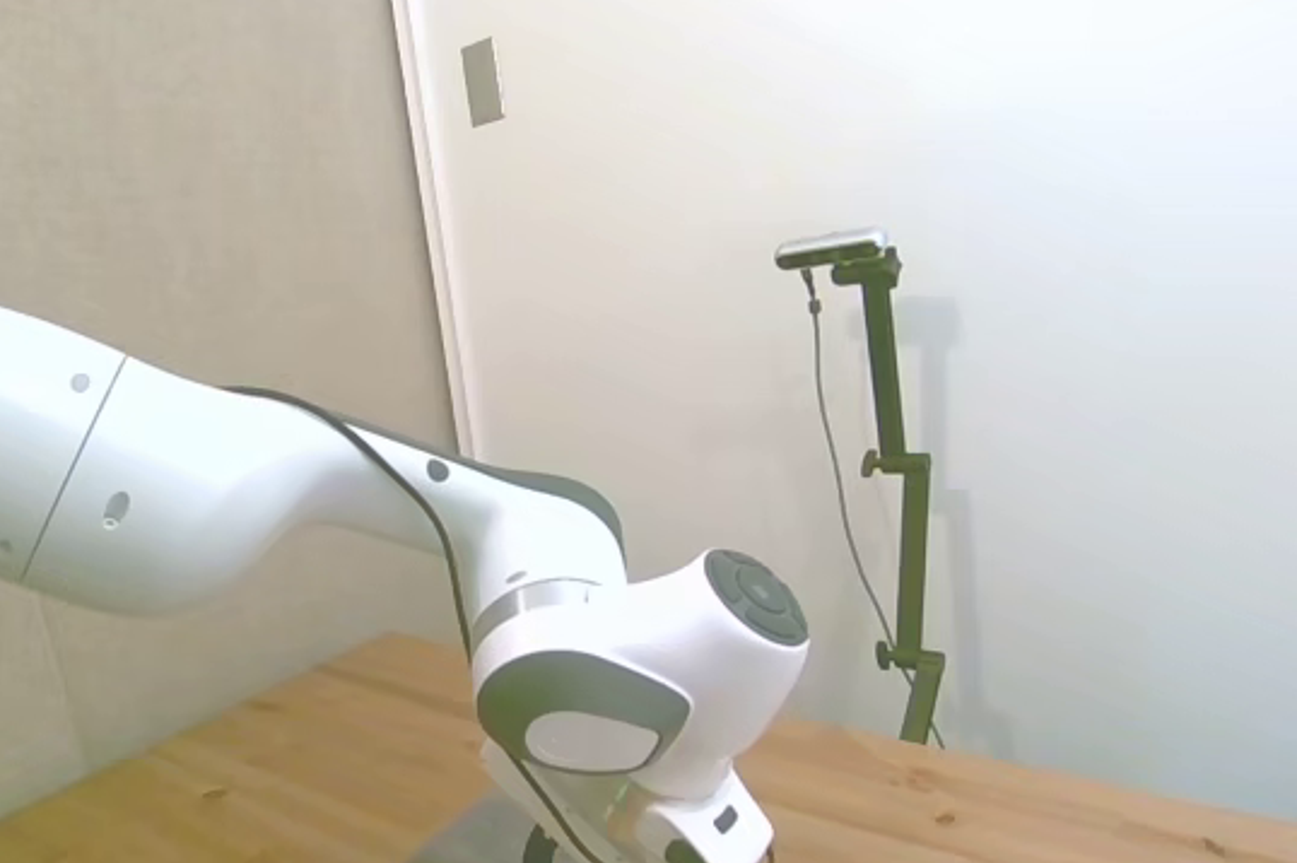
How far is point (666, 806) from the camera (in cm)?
54.6
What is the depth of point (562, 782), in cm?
62.4
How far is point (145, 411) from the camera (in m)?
0.379
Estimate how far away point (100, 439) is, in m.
0.364
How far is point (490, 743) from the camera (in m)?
0.655
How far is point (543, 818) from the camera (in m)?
0.645
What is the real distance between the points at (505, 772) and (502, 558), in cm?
19.9
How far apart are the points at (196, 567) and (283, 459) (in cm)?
6.5
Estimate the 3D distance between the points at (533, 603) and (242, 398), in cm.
17.5
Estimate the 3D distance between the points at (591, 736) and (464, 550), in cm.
14.1
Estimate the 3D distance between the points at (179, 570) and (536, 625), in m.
0.175
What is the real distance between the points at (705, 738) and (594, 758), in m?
0.064
